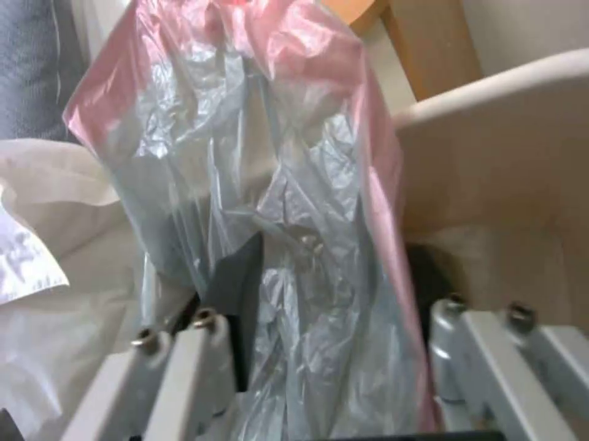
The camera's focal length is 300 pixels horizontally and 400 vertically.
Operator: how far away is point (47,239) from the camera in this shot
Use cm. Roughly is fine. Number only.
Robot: 33
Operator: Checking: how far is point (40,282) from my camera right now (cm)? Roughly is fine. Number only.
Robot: 34
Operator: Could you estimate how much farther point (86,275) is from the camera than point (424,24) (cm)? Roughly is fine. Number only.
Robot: 5
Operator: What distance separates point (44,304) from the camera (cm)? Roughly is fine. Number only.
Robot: 37
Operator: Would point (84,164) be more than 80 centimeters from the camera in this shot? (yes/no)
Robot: No
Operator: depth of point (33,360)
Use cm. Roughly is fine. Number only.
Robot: 36
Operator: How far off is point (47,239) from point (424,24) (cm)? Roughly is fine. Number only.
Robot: 47
